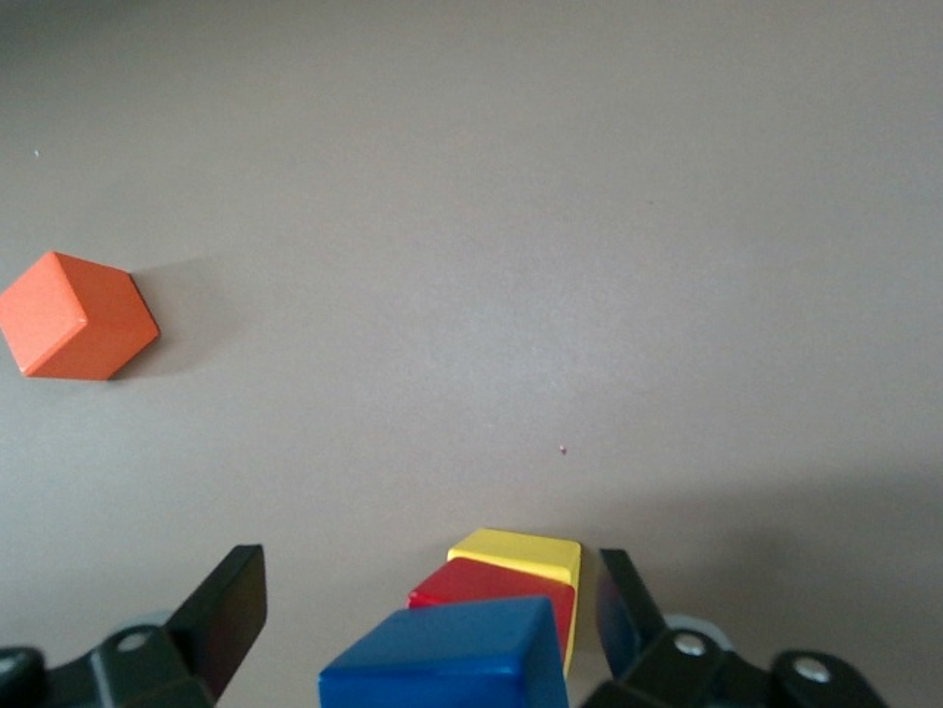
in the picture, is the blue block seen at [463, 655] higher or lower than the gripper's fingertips lower
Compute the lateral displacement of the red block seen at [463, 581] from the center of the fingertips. right 0.3 inches
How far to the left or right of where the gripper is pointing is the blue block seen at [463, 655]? right 0.3 inches
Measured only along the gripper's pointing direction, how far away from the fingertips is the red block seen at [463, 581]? 1.0 inches
